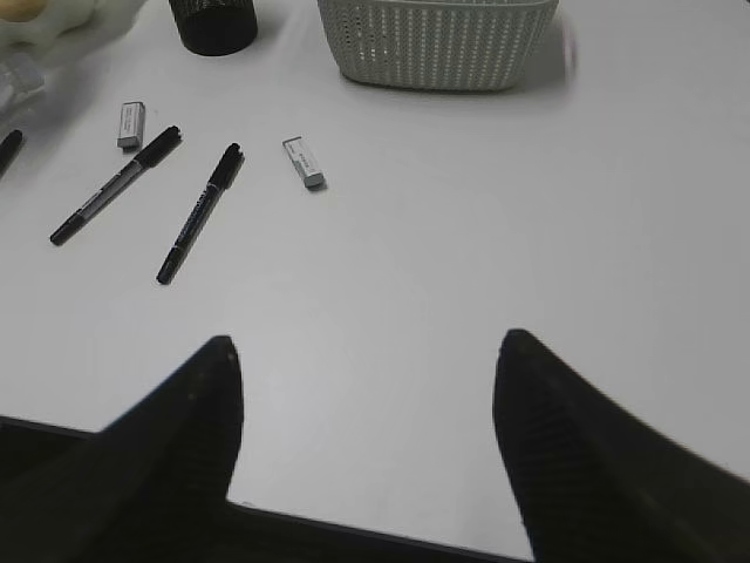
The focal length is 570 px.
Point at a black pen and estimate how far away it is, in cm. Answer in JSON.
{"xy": [162, 146], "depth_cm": 47.8}
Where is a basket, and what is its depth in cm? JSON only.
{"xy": [400, 43], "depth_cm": 48.1}
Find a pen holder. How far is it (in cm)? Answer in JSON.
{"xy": [217, 28], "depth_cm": 55.1}
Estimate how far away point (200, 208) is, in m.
0.438
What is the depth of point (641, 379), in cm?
35.7
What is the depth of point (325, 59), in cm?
55.8
